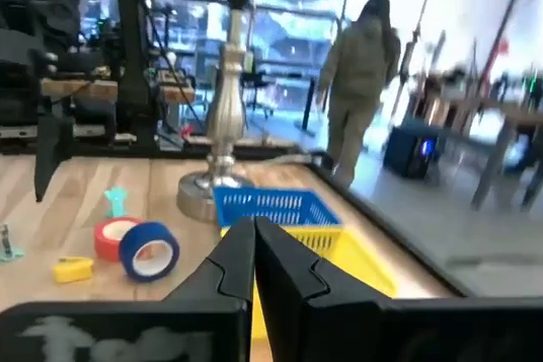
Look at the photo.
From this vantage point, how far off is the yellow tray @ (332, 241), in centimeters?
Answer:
Approx. 39 centimeters
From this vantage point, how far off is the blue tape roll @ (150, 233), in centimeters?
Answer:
Approx. 34 centimeters
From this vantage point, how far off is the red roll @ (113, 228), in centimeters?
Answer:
Approx. 41 centimeters
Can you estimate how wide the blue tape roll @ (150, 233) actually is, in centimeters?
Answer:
Approx. 6 centimeters
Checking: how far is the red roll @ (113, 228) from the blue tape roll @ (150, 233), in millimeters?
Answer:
Approx. 94 millimeters
